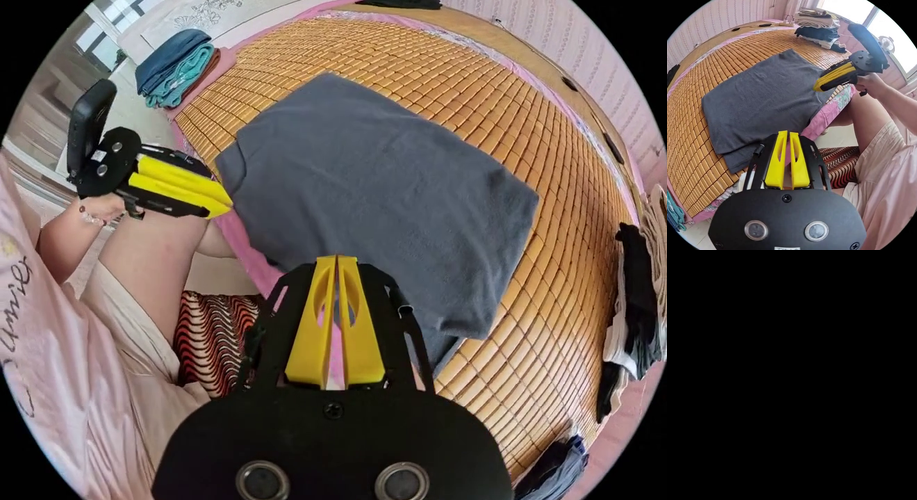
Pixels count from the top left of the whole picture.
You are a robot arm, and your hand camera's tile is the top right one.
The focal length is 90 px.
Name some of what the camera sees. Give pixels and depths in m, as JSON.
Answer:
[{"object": "gray short sleeve", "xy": [761, 94], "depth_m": 0.291}]

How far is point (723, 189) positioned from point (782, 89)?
0.413 m

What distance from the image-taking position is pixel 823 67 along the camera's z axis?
41.4 centimetres

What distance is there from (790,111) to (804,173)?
0.240 meters

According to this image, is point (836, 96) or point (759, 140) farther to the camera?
point (836, 96)

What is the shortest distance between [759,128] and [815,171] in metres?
0.226

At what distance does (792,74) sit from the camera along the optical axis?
0.343 metres

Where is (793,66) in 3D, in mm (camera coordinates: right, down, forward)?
(10, -281, 358)

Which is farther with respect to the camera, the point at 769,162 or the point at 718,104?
the point at 718,104

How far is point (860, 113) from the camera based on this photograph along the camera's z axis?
35.4 cm

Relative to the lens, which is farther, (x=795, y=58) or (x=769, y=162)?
(x=795, y=58)

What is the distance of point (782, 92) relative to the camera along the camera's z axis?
0.306 metres

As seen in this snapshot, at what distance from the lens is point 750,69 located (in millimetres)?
324

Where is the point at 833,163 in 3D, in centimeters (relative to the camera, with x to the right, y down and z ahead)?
(20.1, 18.1, 35.0)

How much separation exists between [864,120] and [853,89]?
246mm

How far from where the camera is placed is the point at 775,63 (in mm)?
353

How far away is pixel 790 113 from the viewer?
28.6 centimetres

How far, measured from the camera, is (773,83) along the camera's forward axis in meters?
0.313
